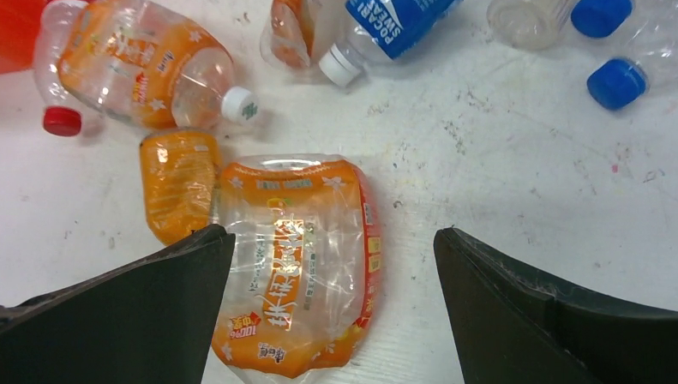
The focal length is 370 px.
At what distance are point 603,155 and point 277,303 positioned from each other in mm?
240

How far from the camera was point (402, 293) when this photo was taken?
0.883 feet

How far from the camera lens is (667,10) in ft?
0.768

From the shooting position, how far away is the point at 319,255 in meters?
0.247

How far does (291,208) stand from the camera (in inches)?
10.02

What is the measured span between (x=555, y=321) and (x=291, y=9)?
0.260 m

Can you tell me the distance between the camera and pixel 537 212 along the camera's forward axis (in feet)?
0.838

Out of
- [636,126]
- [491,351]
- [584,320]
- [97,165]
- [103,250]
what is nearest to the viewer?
[584,320]

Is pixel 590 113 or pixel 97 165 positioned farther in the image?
pixel 97 165

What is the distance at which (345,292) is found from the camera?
0.235 m

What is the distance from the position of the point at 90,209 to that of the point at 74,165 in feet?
0.197

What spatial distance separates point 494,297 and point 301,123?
0.256 meters

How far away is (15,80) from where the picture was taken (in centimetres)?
46.0

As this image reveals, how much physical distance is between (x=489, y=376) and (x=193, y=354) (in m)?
0.085

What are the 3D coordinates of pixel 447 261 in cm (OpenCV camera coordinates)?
(3.9, 2.5, 13.4)

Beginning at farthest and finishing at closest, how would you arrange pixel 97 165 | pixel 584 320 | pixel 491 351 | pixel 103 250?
1. pixel 97 165
2. pixel 103 250
3. pixel 491 351
4. pixel 584 320

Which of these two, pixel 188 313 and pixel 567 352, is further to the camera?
pixel 188 313

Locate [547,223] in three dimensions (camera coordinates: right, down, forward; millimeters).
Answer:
(142, 21, 252)

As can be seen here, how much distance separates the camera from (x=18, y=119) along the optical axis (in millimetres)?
441

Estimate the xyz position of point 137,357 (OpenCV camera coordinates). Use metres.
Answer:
(-0.044, 0.036, 0.081)

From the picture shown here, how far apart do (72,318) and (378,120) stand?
0.267 metres

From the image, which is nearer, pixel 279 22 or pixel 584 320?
pixel 584 320

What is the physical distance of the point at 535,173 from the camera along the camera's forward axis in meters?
0.261
